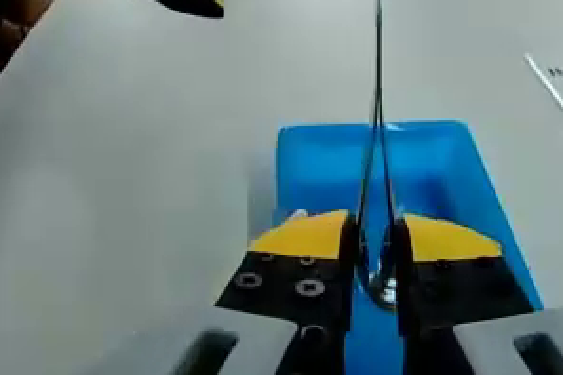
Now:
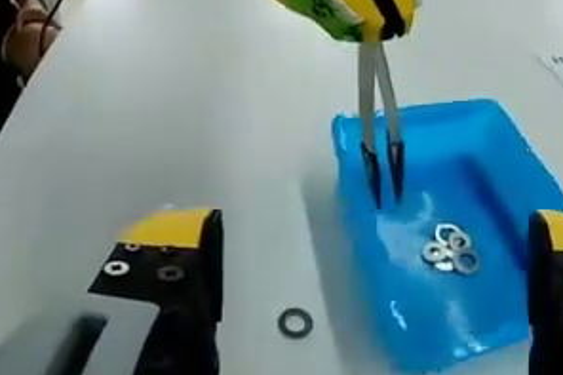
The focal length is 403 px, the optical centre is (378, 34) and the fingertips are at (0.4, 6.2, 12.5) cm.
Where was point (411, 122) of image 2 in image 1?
[367, 140]
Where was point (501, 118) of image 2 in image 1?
[467, 143]
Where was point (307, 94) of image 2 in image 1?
[279, 88]
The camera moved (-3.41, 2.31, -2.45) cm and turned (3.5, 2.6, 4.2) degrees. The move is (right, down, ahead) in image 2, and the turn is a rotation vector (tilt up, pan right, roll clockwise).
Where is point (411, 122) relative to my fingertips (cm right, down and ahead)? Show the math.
Same point in image 1: (367, 140)
Lens distortion: small
Corrected for the turn = (367, 140) rotated by (-3.5, -2.6, -4.2) degrees = (357, 168)
Disparity in x = 357 - 411 = -54 px
Pixels from centre = 357 - 378 = -21 px
Depth = (focal length · move right - pixels from centre · move ahead) / disparity = (403 · (-3.41) - (-21) · (-2.45)) / (-54) = (-1374.23 - 51.45) / (-54) = -1425.68 / (-54) = 26.4 cm
Right of the camera = (x - centre x) · depth / focal length = (411 - 378) · 26.4 / 403 = 2.2 cm
Down from the camera = (y - centre y) · depth / focal length = (122 - 34) · 26.4 / 403 = 5.8 cm
From the fingertips = (right, down, depth) - fingertips = (2.2, 5.8, 26.4) - (0.4, 6.2, 12.5) = (1.8, -0.4, 13.9) cm
Between the fingers? no
